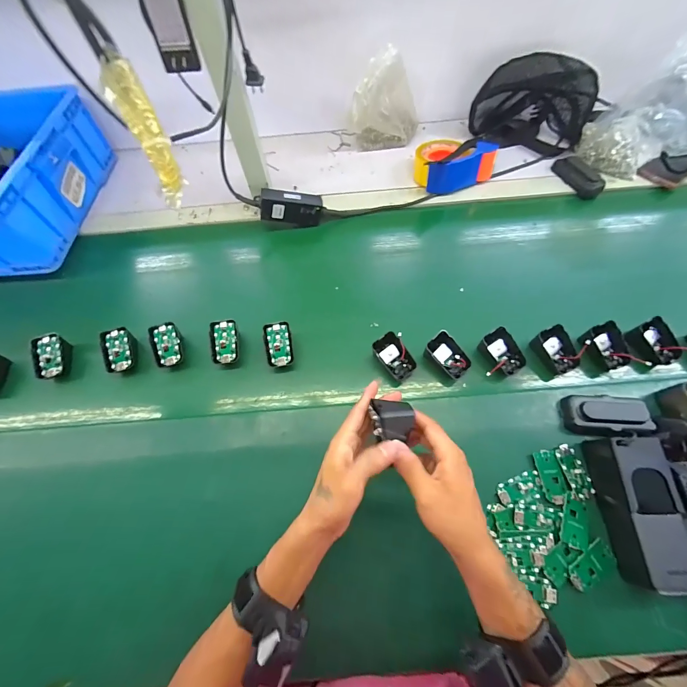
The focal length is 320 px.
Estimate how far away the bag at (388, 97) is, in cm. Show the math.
Edges: (381, 51), (404, 146)
Actual span ≈ 21.0 cm
Span in the image = √((404 − 381)² + (146 − 51)²) = 98 px
Distance = focal length × actual span / span in the image = 320 × 21.0 / 98 = 68.6 cm
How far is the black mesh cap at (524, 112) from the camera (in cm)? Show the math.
Edges: (440, 162), (595, 71)
Actual span ≈ 38.0 cm
Span in the image = √((595 − 440)² + (162 − 71)²) = 180 px
Distance = focal length × actual span / span in the image = 320 × 38.0 / 180 = 67.6 cm
